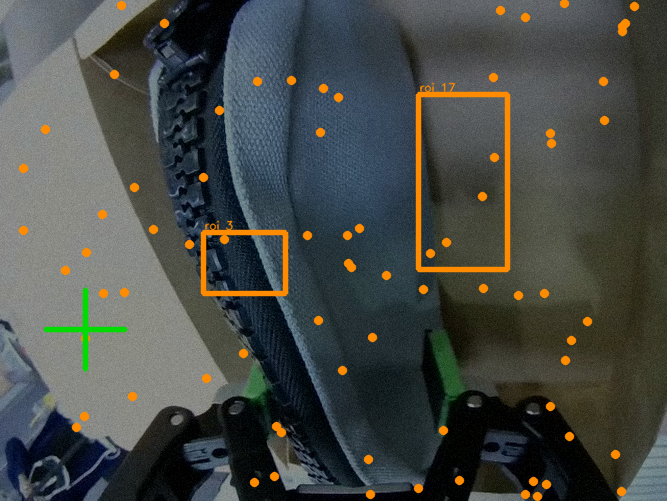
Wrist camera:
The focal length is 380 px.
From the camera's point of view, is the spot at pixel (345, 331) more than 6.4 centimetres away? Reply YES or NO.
YES
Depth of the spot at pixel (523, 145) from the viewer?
14.0 centimetres
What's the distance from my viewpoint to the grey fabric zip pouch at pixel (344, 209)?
11.0 centimetres
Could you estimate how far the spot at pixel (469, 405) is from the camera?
9.9 centimetres
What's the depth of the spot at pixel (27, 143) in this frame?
12.5 centimetres
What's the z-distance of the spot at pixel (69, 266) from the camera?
15.4 centimetres
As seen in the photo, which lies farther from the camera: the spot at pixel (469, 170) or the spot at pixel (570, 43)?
The spot at pixel (469, 170)
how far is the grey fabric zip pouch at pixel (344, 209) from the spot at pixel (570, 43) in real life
11.2 centimetres
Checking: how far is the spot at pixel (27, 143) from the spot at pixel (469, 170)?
20.0 centimetres
